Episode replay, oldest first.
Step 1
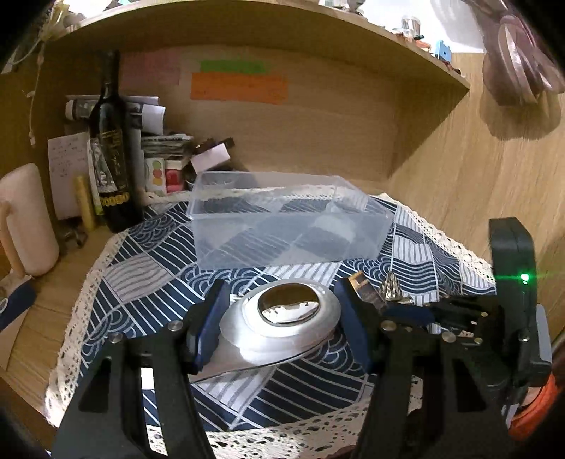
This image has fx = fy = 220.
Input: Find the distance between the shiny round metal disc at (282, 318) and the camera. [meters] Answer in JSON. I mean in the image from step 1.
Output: {"answer_m": 0.09}
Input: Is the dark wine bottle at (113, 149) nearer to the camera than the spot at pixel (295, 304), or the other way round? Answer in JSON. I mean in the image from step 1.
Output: {"answer": "spot at pixel (295, 304)"}
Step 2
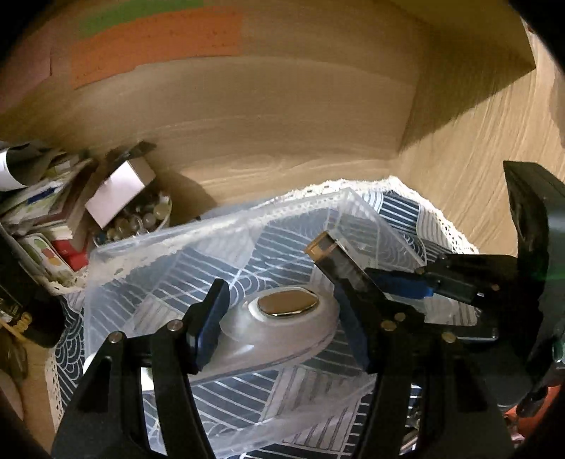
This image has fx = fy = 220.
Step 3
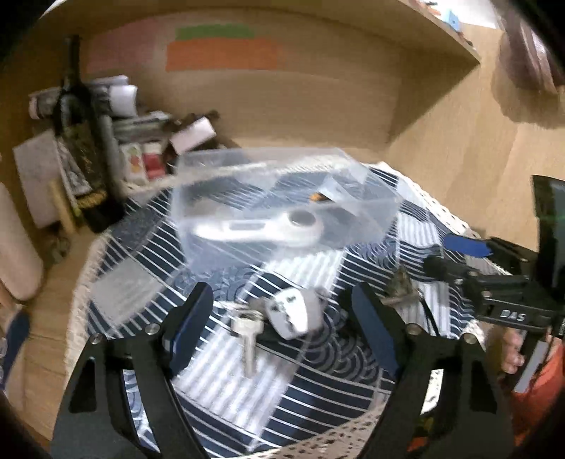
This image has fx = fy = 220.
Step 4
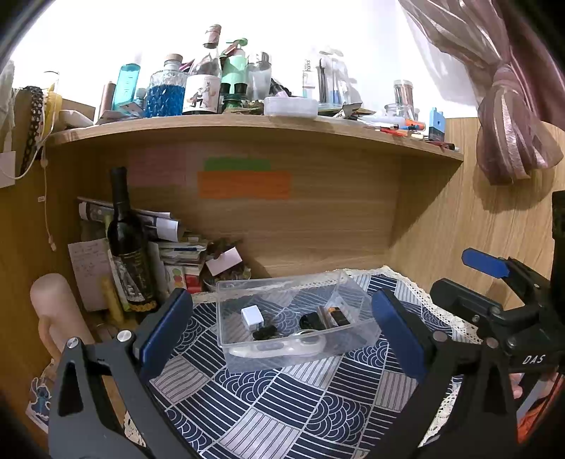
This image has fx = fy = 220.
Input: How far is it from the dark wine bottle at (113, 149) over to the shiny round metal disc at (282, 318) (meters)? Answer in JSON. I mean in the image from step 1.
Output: {"answer_m": 0.31}
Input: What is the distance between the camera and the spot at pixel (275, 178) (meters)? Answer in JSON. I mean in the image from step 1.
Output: {"answer_m": 0.37}
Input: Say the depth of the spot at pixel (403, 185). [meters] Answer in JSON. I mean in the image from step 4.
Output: {"answer_m": 0.52}
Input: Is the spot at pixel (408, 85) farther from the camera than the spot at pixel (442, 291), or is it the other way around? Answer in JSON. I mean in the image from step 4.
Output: {"answer": "spot at pixel (408, 85)"}
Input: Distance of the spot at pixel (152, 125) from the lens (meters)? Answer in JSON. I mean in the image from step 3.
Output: {"answer_m": 0.24}
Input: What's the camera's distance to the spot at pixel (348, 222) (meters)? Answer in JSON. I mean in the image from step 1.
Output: {"answer_m": 0.25}
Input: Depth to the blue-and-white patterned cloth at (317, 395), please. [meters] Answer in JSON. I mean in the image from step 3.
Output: {"answer_m": 0.13}
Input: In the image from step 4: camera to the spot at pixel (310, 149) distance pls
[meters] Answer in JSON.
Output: {"answer_m": 0.47}
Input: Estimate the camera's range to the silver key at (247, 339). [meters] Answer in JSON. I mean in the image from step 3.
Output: {"answer_m": 0.16}
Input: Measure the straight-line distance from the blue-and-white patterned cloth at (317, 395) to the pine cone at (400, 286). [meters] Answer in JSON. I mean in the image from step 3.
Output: {"answer_m": 0.14}
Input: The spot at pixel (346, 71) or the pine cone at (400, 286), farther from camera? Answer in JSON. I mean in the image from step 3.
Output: {"answer": "spot at pixel (346, 71)"}
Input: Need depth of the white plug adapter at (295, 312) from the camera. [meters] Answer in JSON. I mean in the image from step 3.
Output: {"answer_m": 0.15}
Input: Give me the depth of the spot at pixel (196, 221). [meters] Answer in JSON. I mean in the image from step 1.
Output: {"answer_m": 0.20}
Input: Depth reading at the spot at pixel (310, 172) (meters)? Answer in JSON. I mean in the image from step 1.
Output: {"answer_m": 0.51}
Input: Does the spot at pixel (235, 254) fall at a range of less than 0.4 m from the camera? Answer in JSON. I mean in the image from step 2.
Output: {"answer": true}
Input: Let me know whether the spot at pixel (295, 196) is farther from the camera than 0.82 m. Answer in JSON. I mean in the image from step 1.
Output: {"answer": false}
